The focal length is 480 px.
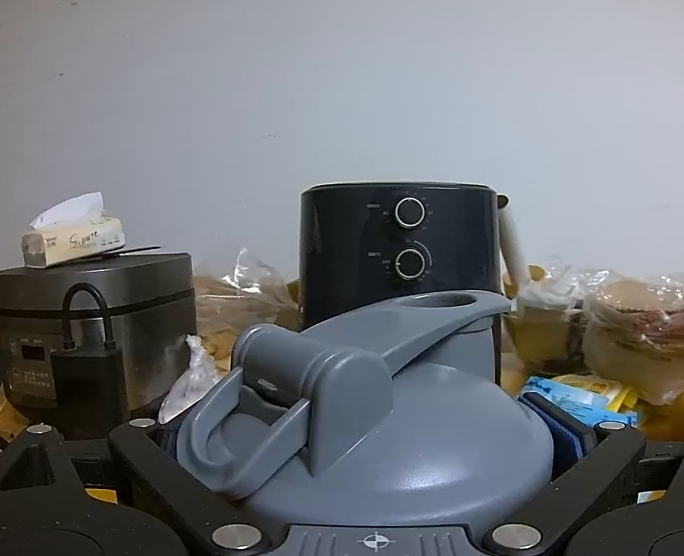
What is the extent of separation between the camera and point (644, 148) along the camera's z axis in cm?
94.7

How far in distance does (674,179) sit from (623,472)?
1206 mm

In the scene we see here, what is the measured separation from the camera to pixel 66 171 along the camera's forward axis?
0.96 meters

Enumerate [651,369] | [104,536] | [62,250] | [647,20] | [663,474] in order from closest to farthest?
[104,536] → [663,474] → [651,369] → [62,250] → [647,20]

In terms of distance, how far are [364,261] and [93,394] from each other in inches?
12.59

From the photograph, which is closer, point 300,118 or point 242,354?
point 242,354

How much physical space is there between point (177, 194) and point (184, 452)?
3.114ft

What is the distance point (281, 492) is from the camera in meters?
0.09

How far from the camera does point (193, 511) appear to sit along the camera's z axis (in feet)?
0.22

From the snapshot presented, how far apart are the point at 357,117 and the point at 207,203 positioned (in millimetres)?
363

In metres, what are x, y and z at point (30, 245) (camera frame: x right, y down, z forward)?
(-0.390, -0.042, 0.497)

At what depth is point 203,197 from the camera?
966mm

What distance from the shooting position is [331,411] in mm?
88

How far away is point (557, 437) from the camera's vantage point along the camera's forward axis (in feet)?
0.33

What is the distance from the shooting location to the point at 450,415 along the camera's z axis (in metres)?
0.09

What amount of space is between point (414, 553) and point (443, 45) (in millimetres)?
1051

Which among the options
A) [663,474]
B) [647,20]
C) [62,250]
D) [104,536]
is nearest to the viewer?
[104,536]

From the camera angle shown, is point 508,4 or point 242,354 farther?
point 508,4

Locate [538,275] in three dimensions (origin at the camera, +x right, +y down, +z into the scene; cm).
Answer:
(33.0, -0.6, 75.1)

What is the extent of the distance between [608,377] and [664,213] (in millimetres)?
693

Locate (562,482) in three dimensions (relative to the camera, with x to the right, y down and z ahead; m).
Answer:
(0.038, 0.036, 0.072)

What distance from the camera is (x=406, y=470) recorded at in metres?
0.09

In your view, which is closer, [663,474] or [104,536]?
[104,536]
